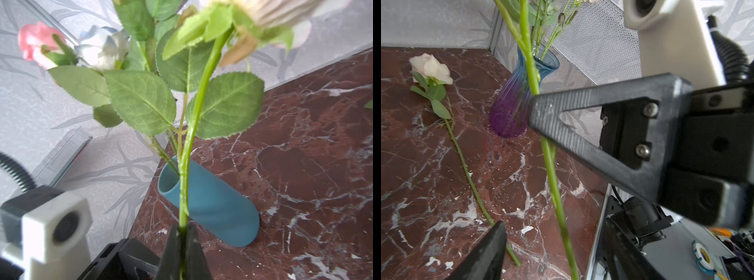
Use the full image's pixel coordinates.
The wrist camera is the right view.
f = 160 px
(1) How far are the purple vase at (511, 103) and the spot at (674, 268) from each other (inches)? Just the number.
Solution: 25.2
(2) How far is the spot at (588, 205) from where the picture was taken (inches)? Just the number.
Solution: 17.9
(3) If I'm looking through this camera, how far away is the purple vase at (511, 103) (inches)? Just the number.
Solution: 14.6
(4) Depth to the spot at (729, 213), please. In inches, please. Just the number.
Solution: 2.7
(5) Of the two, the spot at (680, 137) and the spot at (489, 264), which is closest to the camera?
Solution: spot at (489, 264)
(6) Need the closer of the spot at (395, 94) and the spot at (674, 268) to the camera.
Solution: spot at (395, 94)
